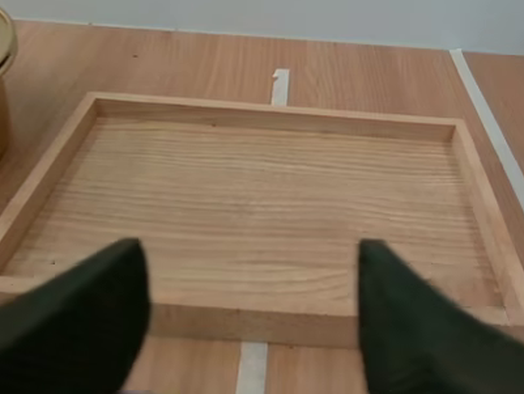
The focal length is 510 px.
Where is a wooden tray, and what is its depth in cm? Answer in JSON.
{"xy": [248, 202], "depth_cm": 29.1}
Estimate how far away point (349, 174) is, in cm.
31.8
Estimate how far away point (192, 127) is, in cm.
34.5
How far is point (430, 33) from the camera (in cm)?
47.5
